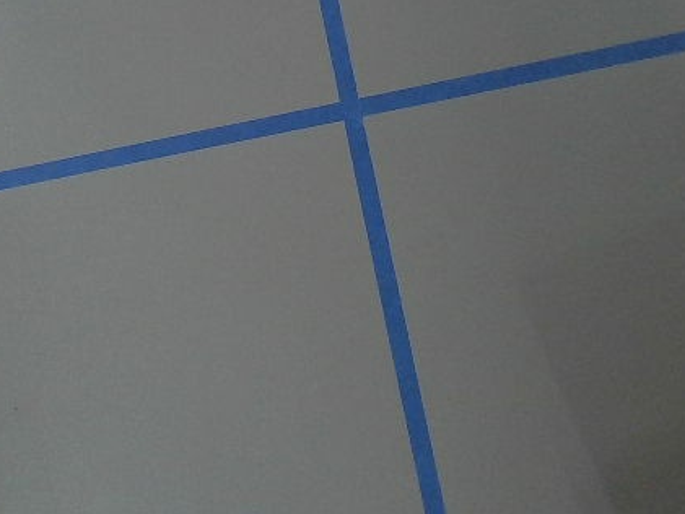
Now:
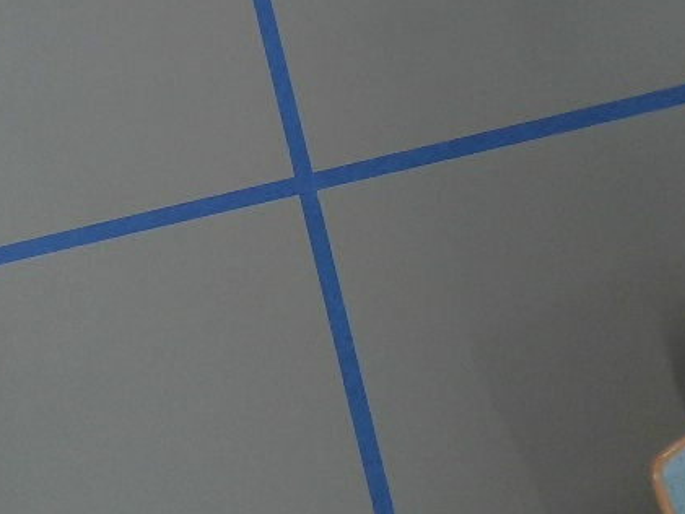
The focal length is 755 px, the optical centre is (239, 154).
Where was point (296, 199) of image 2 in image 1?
[341, 124]
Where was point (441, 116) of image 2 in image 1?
[495, 44]
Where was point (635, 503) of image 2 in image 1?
[679, 444]
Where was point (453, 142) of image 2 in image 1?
[506, 71]
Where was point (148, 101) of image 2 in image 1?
[189, 20]
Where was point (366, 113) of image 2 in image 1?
[417, 38]
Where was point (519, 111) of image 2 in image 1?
[577, 41]
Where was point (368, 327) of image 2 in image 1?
[411, 259]
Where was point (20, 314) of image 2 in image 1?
[50, 235]
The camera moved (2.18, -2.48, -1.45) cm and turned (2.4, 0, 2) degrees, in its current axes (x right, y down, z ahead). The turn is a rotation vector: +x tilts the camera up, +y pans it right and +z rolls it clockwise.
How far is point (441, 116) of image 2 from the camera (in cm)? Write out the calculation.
In image 1: (495, 44)
Lens distortion: small
With the camera's turn undone = (495, 44) rotated by (-2.4, 0, -2) degrees = (490, 67)
Disparity in x = 490 - 441 = 49 px
Pixels from centre = 490 - 239 = 251 px
Depth = (focal length * move right - pixels from centre * move ahead) / disparity = (755 * 2.18 - 251 * (-1.45)) / 49 = (1645.9 - (-363.95)) / 49 = 2009.85 / 49 = 41.0 cm
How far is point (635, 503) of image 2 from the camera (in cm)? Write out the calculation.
In image 1: (679, 444)
Lens distortion: small
With the camera's turn undone = (679, 444) rotated by (-2.4, 0, -2) degrees = (697, 465)
Disparity in x = 697 - 635 = 62 px
Pixels from centre = 697 - 239 = 458 px
Depth = (focal length * move right - pixels from centre * move ahead) / disparity = (755 * 2.18 - 458 * (-1.45)) / 62 = (1645.9 - (-664.1)) / 62 = 2310 / 62 = 37.3 cm
